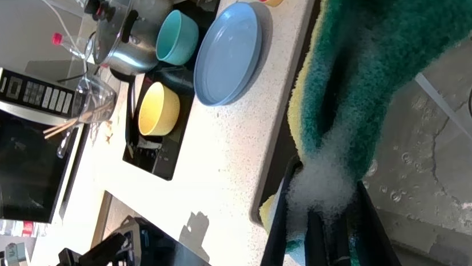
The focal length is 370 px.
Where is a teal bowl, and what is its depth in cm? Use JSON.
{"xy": [178, 38], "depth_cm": 79.0}
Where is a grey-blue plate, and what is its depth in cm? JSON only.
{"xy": [228, 55], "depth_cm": 72.6}
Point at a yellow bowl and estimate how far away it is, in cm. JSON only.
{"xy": [160, 103], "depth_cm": 82.6}
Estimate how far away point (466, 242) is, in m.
0.548
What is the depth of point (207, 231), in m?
0.668
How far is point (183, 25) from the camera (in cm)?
79.0
